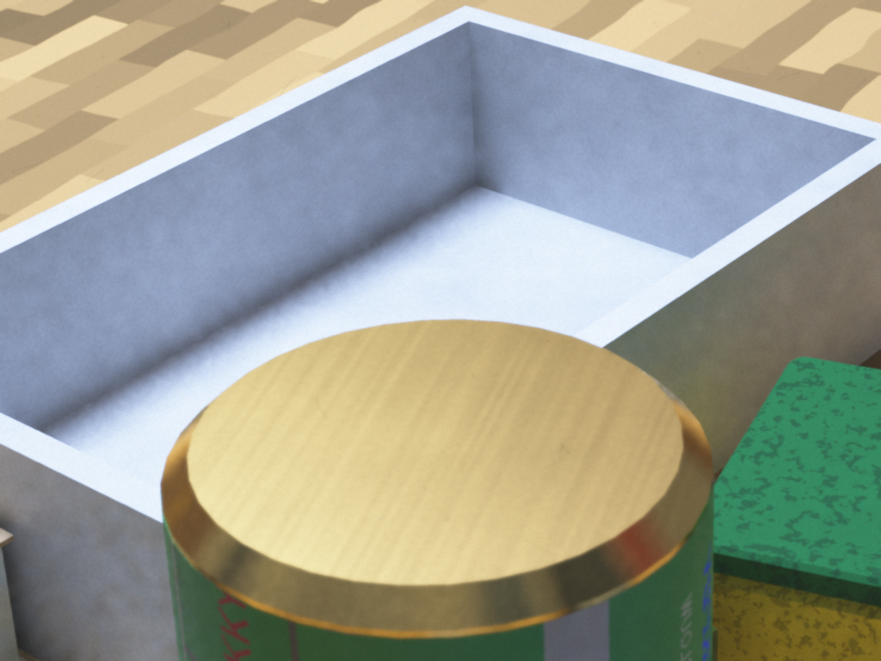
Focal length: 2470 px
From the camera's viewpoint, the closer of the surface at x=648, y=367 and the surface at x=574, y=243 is the surface at x=648, y=367.
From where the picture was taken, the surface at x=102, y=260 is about 541 mm away.
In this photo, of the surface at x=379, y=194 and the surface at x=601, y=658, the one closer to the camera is the surface at x=601, y=658.
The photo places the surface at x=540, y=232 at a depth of 612 mm.
